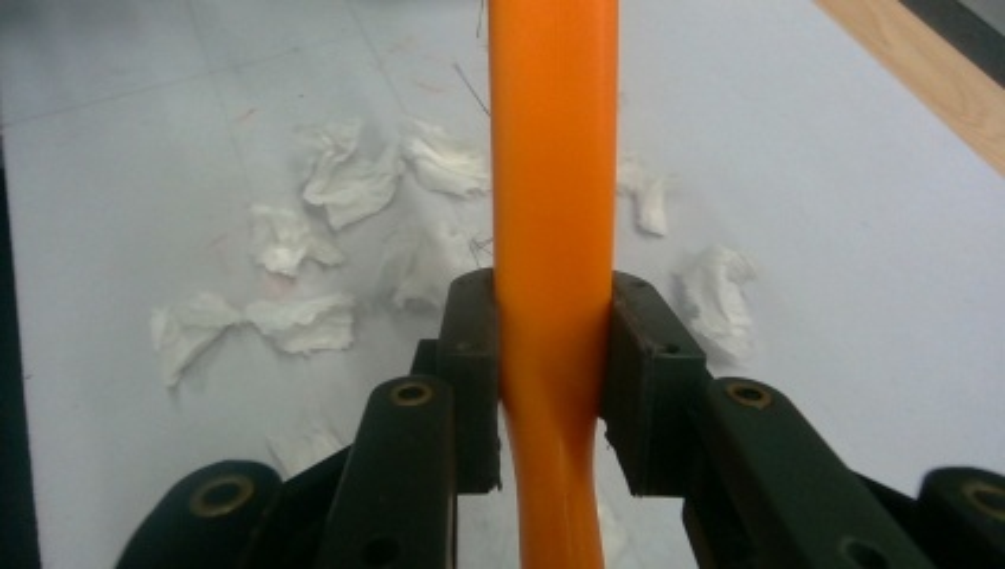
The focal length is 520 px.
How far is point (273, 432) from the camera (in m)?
0.21
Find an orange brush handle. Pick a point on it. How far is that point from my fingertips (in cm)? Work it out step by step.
Where the fingertips would meet: pixel (541, 323), depth ~ 11.2 cm
Orange brush handle: pixel (553, 50), depth ~ 8.1 cm
Forward = object depth - fingertip depth = 8.1 - 11.2 = -3.1 cm
Right of the fingertips ~ -0.1 cm
Down from the fingertips ~ -4.5 cm
Total distance = sqrt(forward**2 + right**2 + down**2) = sqrt((-3.1)**2 + (-0.1)**2 + (-4.5)**2) = 5.5 cm
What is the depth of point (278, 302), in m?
0.23
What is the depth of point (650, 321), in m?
0.09
